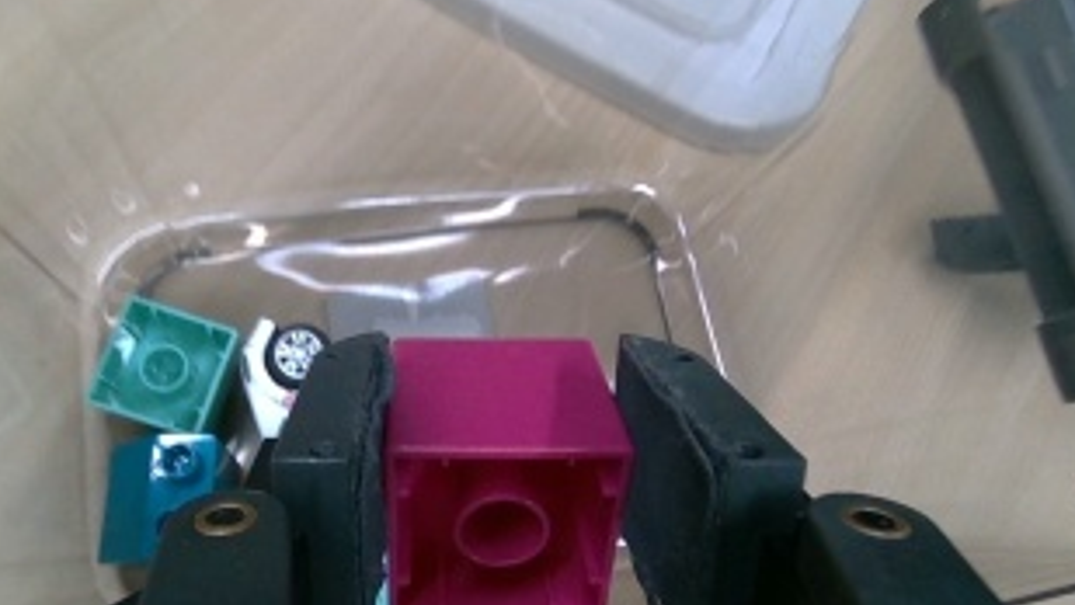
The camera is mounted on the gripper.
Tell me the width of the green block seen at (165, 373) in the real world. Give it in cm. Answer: 3.5 cm
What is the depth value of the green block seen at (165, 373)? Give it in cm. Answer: 20.7 cm
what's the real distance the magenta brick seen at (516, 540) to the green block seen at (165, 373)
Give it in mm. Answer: 143 mm
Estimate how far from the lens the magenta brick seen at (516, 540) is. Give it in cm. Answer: 9.3 cm
